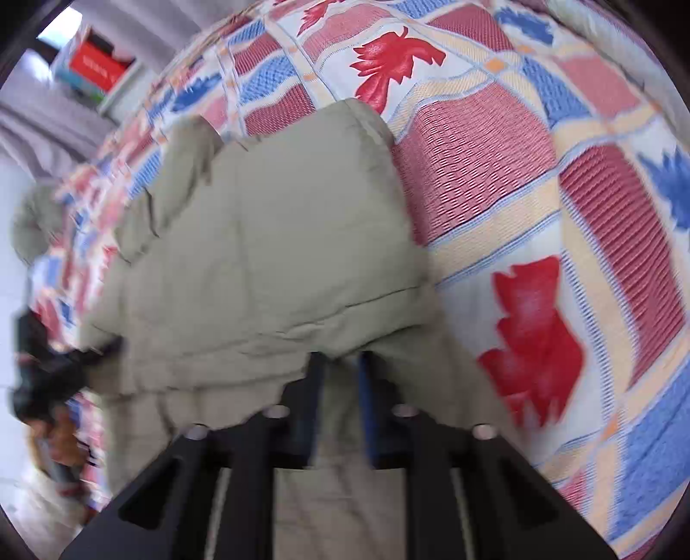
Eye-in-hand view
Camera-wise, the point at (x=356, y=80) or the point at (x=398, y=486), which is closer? The point at (x=398, y=486)
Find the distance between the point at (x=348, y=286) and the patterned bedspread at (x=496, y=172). Approximately 11.5 centimetres
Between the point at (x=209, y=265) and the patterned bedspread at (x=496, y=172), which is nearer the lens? The patterned bedspread at (x=496, y=172)
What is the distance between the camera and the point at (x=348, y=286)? Approximately 12.3 centimetres
